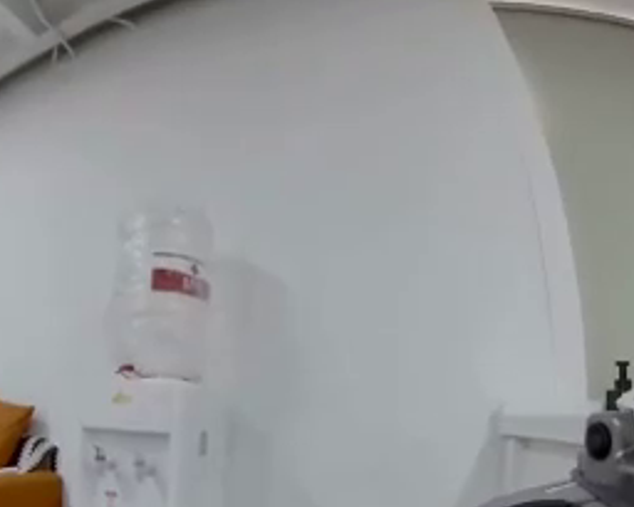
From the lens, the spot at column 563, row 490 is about 15 centimetres away.
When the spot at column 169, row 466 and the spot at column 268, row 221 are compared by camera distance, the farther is the spot at column 268, row 221.
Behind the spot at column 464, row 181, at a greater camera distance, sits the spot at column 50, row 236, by 20 centimetres.
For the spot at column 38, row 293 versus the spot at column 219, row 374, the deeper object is the spot at column 38, row 293.
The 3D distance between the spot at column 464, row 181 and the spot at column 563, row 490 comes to 113 centimetres.
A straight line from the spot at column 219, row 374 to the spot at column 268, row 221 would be 51 centimetres long.
